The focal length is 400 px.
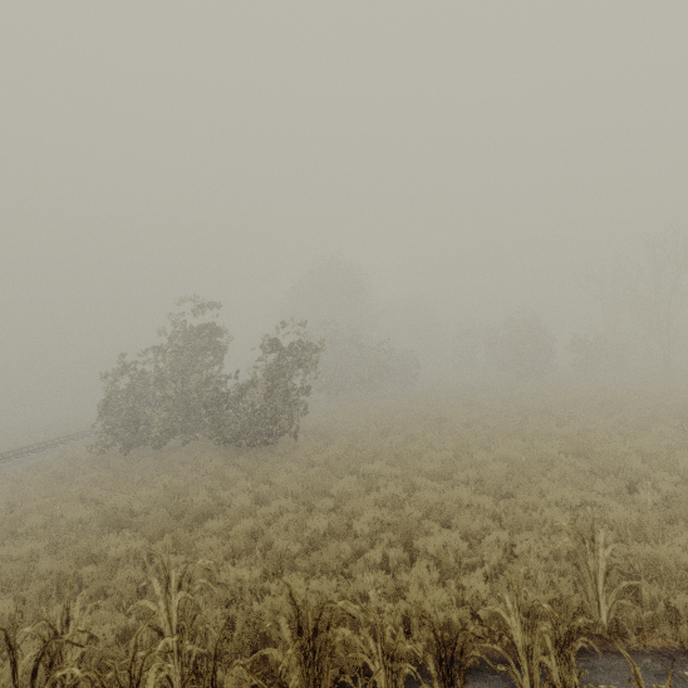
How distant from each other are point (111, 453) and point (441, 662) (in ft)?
72.8

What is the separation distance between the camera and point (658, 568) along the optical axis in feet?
17.6

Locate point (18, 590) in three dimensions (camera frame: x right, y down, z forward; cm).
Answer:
(-566, 430, 737)

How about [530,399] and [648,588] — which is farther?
[530,399]

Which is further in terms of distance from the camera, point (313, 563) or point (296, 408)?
point (296, 408)

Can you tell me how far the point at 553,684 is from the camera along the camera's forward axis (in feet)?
12.1

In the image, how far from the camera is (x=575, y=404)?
1977 cm

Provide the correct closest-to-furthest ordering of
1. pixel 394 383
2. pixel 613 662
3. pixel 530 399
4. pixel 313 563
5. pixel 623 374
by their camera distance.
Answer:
pixel 613 662 < pixel 313 563 < pixel 530 399 < pixel 623 374 < pixel 394 383

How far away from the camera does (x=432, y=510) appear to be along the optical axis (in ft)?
27.6

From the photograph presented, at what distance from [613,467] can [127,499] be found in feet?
42.6

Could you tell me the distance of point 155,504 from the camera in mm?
11294

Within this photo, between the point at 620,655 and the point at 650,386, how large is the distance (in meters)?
23.0

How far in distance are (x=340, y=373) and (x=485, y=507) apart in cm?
2936

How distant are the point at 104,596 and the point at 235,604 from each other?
2608mm

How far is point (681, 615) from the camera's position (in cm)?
515

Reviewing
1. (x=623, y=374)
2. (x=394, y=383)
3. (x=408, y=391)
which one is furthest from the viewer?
(x=394, y=383)

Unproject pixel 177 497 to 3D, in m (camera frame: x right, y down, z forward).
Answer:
(-4.86, 4.52, 12.14)

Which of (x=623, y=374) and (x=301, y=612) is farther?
(x=623, y=374)

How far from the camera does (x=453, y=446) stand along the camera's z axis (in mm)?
13212

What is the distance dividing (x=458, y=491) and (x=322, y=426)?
44.3 feet

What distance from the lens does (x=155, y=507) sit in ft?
36.1

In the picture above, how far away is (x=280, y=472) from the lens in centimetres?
1271
